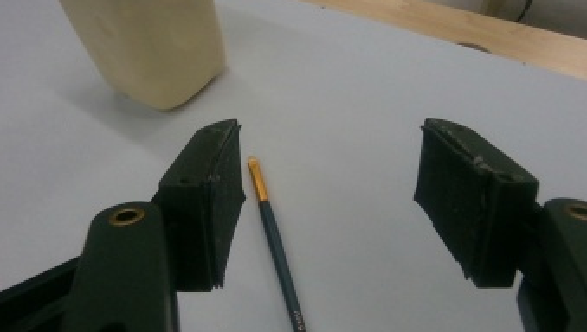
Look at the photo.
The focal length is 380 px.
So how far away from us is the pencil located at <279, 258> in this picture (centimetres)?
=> I'd say 21.1 cm.
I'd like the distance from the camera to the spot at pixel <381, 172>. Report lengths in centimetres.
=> 24.9 cm.
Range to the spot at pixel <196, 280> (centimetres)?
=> Its depth is about 8.4 cm.
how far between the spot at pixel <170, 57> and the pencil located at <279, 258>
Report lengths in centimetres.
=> I'd say 16.3 cm.
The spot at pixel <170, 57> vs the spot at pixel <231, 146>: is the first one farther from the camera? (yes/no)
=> yes
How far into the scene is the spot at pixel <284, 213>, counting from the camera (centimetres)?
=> Maybe 23.5 cm.
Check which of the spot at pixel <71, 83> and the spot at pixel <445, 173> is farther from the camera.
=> I think the spot at pixel <71, 83>.
